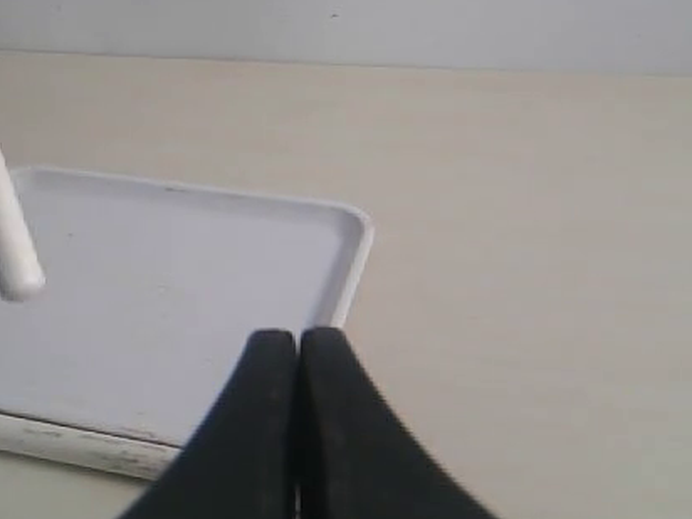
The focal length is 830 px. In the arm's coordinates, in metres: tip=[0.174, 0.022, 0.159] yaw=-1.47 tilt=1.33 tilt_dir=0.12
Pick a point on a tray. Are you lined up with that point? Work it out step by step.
Tray: pixel (207, 294)
Going straight down, the gripper lands: below the picture
Gap right in the picture: about -0.053 m
Gap up in the picture: about 0.240 m
Picture right, in the arm's axes = (cos(yaw), sin(yaw)) = (cos(-1.47), sin(-1.47)) = (0.101, -0.995)
Picture up, in the arm's axes = (-sin(yaw), cos(yaw)) = (0.995, 0.101)
Move = gap right * picture right + gap up * picture up = -0.053 * (0.101, -0.995) + 0.240 * (0.995, 0.101) = (0.233, 0.077) m
Target = tip + move = (0.174, 0.022) + (0.233, 0.077) = (0.407, 0.099) m
Length of the move = sqrt(0.233^2 + 0.077^2) = 0.245 m
Lined up (within 0.02 m)? 0.245 >= 0.02, so no
